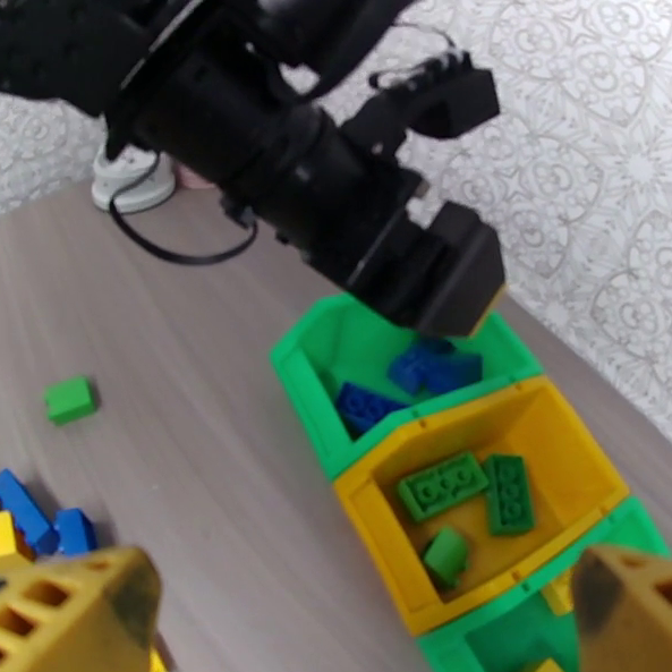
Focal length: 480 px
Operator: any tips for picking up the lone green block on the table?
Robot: grip its opposite sides gently
Operator: What's the depth to the yellow-orange bin at (556, 437)?
Robot: 13.6 inches
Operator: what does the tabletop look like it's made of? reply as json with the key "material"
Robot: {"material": "wood or wood-look laminate"}
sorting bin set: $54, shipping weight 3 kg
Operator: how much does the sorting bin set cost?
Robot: it costs $54
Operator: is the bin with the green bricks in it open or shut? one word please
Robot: open
Operator: Relative to the gripper, how far over to the left or right is the yellow-orange bin at (556, 437)?
Robot: Right by 5.7 inches
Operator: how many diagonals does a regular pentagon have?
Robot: a regular pentagon has five diagonals.
